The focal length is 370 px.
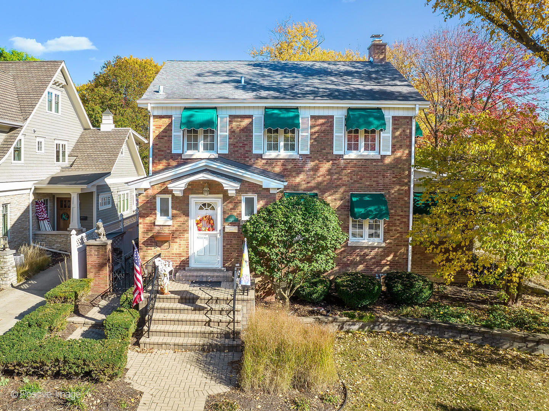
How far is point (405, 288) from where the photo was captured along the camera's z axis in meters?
12.3

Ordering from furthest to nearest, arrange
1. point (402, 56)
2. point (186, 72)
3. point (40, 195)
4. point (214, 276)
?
point (402, 56) → point (40, 195) → point (186, 72) → point (214, 276)

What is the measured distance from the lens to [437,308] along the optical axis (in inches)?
470

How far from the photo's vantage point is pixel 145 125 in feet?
131

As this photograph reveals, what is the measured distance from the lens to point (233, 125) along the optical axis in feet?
47.4

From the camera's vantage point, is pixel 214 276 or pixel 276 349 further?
pixel 214 276

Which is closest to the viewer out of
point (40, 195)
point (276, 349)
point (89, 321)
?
point (276, 349)

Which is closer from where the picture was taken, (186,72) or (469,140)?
(469,140)

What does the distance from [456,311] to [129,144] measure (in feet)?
74.9

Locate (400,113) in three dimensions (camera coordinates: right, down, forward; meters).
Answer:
(4.84, -3.51, 14.19)

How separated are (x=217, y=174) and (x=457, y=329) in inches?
344

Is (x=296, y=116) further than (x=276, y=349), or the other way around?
(x=296, y=116)

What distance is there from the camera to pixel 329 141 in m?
14.4

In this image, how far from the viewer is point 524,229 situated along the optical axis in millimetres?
9656

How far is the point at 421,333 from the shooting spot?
1092 centimetres

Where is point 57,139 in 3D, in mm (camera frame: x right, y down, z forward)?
(-12750, -3891, 21781)

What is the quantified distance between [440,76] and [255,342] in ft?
70.0

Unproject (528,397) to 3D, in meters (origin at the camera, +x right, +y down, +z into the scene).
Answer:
(5.50, 4.16, 8.00)

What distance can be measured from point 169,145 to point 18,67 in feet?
45.7

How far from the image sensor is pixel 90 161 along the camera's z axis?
23062 millimetres

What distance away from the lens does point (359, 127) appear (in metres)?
13.7

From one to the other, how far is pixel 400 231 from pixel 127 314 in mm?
10113

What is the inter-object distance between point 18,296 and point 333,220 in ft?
36.5
